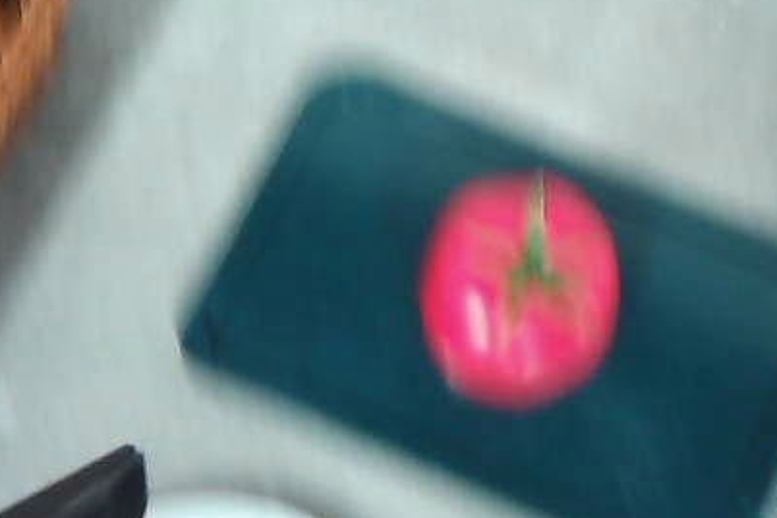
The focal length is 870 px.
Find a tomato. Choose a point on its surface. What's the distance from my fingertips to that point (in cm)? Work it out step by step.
Where the fingertips would meet: pixel (472, 471), depth ≈ 12.3 cm
Tomato: pixel (520, 283), depth ≈ 32.3 cm
Ahead = object depth − fingertip depth = 32.3 − 12.3 = 20.0 cm
Right of the fingertips ≈ 1.9 cm
Down from the fingertips ≈ -2.2 cm
Total distance = √(ahead² + right² + down²) = √(20.0² + 1.9² + (-2.2)²) = 20.2 cm
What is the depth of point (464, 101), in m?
0.40
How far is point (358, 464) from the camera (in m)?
0.37
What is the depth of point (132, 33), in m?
0.41
